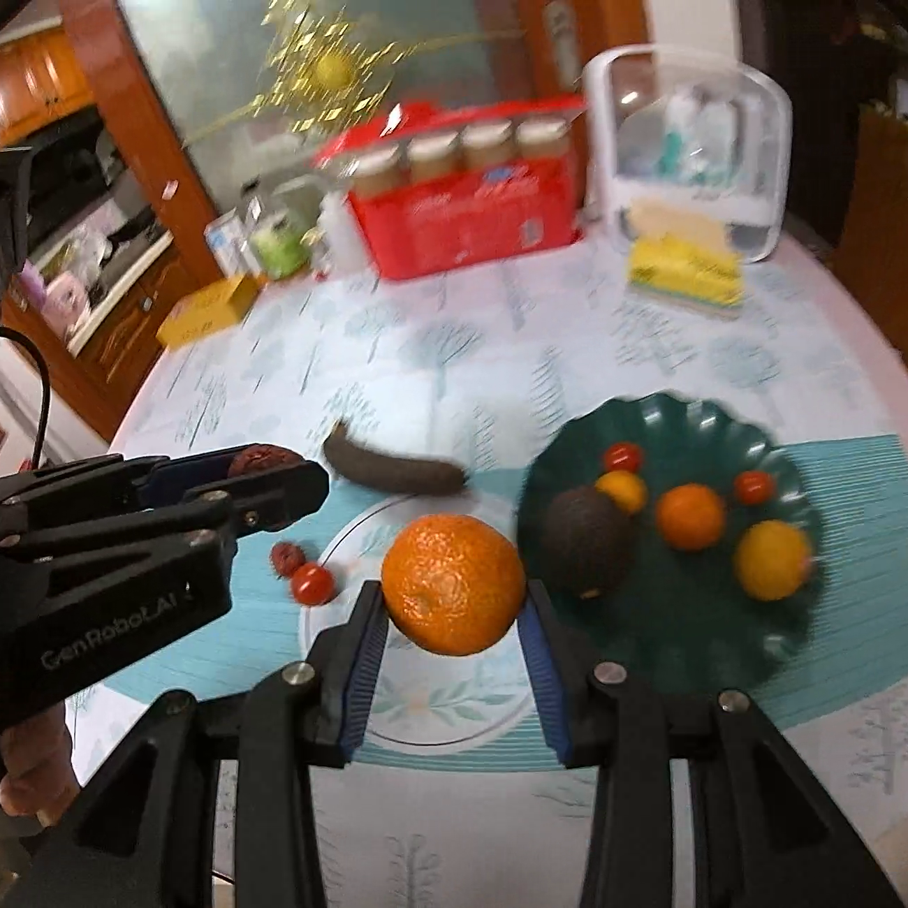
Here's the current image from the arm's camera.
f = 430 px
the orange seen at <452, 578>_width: 3.8 cm
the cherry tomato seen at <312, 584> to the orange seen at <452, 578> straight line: 22.5 cm
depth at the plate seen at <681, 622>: 24.0 cm
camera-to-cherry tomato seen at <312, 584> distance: 29.6 cm
